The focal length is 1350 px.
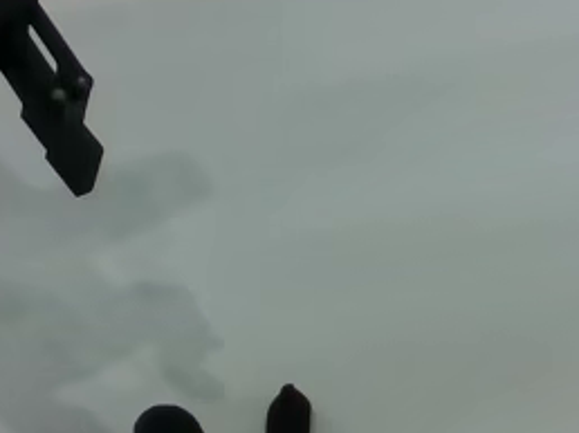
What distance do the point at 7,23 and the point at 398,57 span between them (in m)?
0.303

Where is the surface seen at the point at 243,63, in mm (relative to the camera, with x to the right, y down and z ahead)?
(-23, -75, 682)

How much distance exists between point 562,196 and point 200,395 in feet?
0.608

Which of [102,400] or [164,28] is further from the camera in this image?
[164,28]

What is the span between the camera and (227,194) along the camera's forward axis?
58.4 cm

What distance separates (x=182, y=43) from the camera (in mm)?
706

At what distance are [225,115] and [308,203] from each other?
0.087 metres

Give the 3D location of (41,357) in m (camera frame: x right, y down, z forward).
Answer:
(-0.090, 0.052, 0.497)

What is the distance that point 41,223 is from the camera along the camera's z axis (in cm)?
57.3

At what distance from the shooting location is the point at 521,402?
45.9 centimetres

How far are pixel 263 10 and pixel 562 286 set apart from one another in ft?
0.927

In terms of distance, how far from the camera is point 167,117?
2.108 ft

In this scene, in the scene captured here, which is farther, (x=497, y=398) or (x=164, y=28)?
(x=164, y=28)

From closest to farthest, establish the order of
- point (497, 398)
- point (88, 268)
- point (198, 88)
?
point (497, 398), point (88, 268), point (198, 88)

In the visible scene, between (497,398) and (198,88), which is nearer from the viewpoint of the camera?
(497,398)

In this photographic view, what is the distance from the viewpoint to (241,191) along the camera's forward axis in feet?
1.917

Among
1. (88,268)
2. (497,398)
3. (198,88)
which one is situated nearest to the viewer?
(497,398)

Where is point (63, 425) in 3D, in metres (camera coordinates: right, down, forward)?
(-0.077, 0.072, 0.465)

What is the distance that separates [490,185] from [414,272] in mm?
70

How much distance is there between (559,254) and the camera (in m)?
0.529

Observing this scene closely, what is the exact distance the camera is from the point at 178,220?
22.36 inches

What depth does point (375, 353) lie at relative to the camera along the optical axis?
0.486m

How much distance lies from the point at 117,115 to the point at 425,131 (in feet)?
0.477
